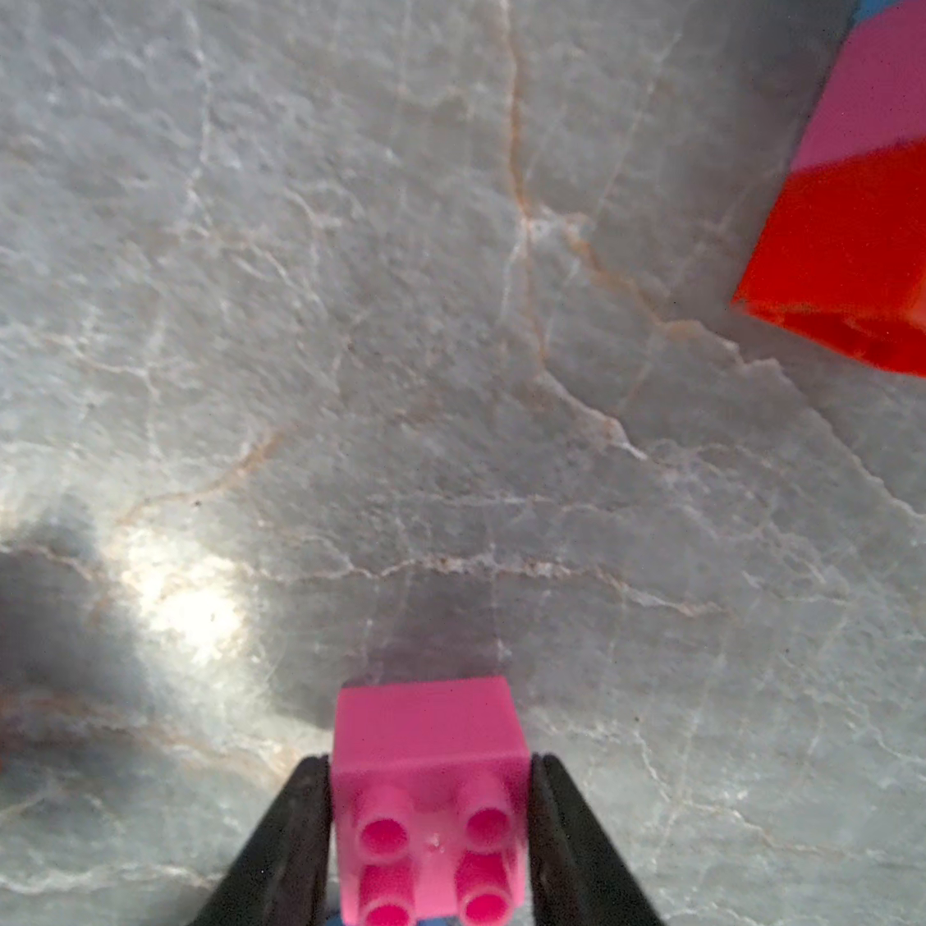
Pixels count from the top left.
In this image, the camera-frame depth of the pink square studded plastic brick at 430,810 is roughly 0.090 meters.
